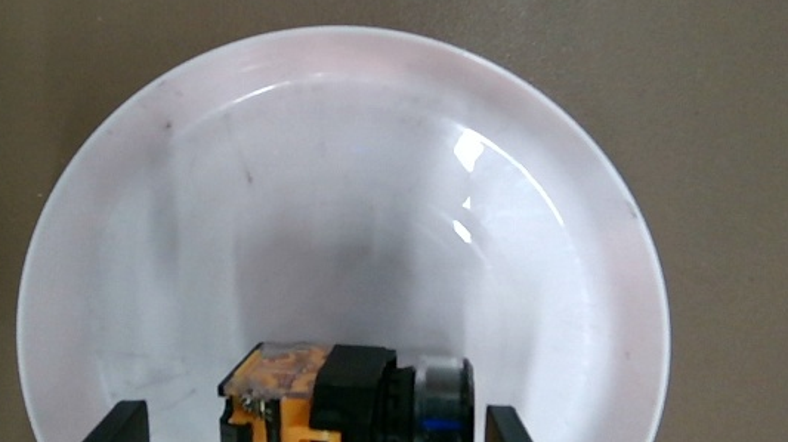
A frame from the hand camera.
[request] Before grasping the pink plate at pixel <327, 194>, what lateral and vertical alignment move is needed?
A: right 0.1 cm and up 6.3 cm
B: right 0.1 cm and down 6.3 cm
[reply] A
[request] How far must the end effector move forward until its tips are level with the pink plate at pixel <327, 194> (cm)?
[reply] 1.5 cm.
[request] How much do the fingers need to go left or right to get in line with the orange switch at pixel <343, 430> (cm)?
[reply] Right 0.6 cm.
